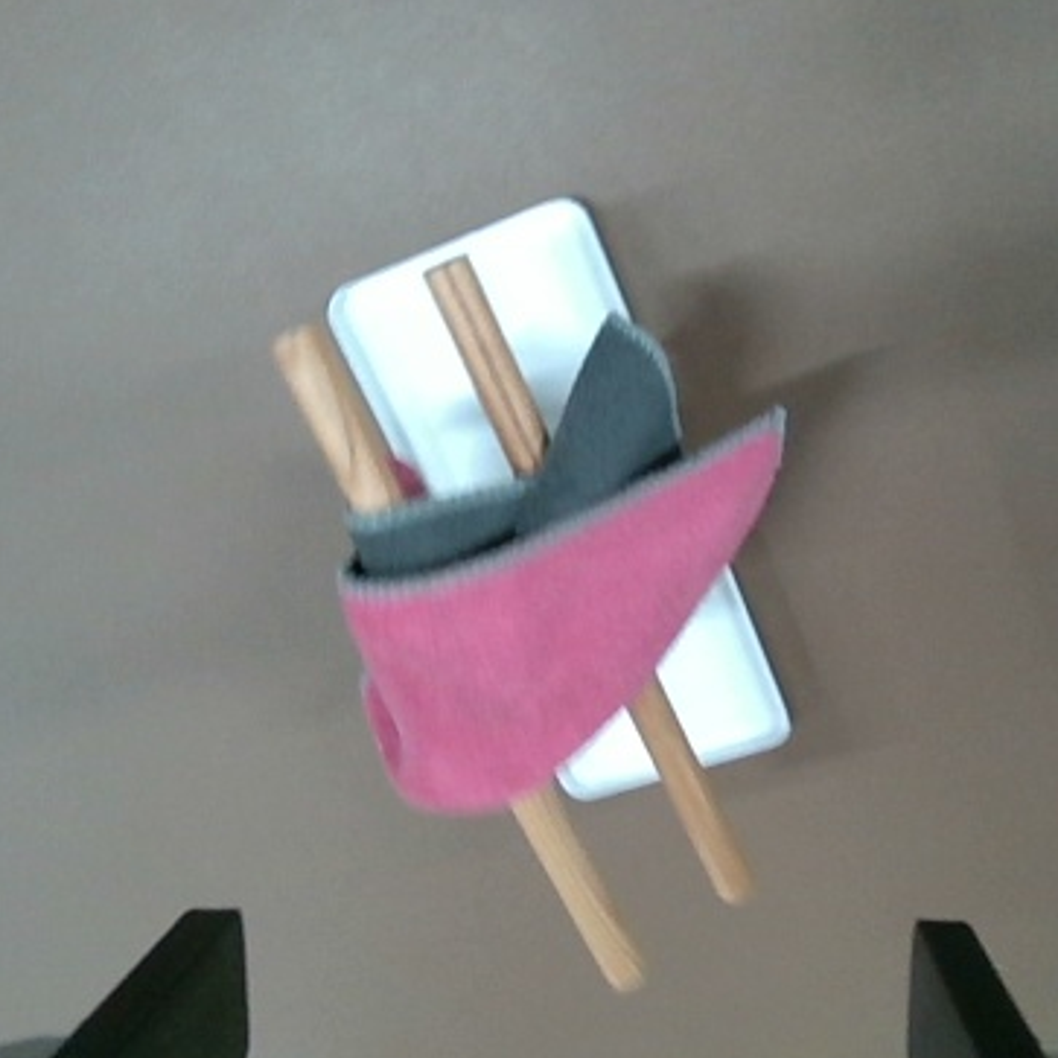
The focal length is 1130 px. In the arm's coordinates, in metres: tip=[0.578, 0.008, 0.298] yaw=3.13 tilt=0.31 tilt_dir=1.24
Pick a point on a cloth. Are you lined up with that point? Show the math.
Cloth: at (514, 610)
Spot straight below the gripper: (677, 525)
Error right in the picture ≈ -0.045 m
Error up in the picture ≈ -0.015 m
Picture right, in the arm's axes = (cos(yaw), sin(yaw)) = (cos(3.13), sin(3.13)) = (-1.000, 0.012)
Picture up, in the arm's axes = (-sin(yaw), cos(yaw)) = (-0.012, -1.000)
Move = error right × picture right + error up × picture up = -0.045 × (-1.000, 0.012) + (-0.015) × (-0.012, -1.000) = (0.045, 0.014) m
Goal = tip + move = (0.578, 0.008) + (0.045, 0.014) = (0.623, 0.022) m
Distance to move = √(0.045² + 0.014²) = 0.047 m
Lined up (within 0.02 m)? 0.047 ≥ 0.02, so no
